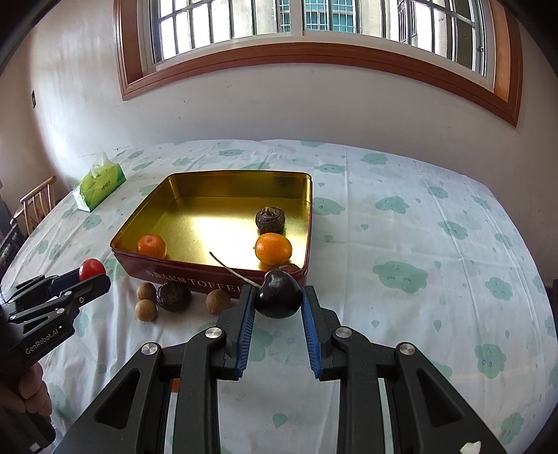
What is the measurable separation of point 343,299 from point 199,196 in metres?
0.28

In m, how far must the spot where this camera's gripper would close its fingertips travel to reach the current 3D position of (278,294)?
0.02

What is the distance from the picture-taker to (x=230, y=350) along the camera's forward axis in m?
0.07

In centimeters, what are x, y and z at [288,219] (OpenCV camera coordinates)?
(1.5, -2.4, 29.7)

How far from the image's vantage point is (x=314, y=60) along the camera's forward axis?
43.6 cm

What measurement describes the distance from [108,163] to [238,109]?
0.43 metres

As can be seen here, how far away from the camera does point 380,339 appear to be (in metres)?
0.17

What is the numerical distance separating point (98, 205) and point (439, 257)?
2.184 ft

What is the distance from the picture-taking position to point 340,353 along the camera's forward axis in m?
0.07

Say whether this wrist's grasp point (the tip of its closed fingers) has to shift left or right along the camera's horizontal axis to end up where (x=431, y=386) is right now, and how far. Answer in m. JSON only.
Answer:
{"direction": "right", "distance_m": 0.050}

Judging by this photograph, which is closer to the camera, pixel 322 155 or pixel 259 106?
pixel 322 155

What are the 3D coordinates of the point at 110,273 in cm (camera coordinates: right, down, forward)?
(-23.9, 5.1, 23.4)

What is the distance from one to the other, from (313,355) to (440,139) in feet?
2.33

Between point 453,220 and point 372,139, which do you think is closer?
point 453,220

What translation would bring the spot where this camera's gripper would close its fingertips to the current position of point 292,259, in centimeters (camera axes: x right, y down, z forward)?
(1.5, -1.1, 11.7)

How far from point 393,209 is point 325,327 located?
11.58 inches

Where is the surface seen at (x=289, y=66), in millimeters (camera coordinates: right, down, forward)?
(32, -487, 471)

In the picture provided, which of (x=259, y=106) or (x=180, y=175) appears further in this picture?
(x=259, y=106)

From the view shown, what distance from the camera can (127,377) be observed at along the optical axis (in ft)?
0.16

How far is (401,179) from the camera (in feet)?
1.24

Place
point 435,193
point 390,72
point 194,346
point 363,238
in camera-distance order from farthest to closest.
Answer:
point 390,72 > point 435,193 > point 363,238 > point 194,346

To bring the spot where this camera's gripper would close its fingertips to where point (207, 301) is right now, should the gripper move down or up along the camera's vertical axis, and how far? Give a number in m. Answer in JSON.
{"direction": "down", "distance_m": 0.024}

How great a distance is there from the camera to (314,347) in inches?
2.84

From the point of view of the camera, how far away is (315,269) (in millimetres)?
235

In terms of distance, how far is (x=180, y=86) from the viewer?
0.57m

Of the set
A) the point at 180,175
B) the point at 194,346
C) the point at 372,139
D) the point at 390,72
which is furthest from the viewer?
the point at 372,139

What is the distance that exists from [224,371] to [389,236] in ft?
0.88
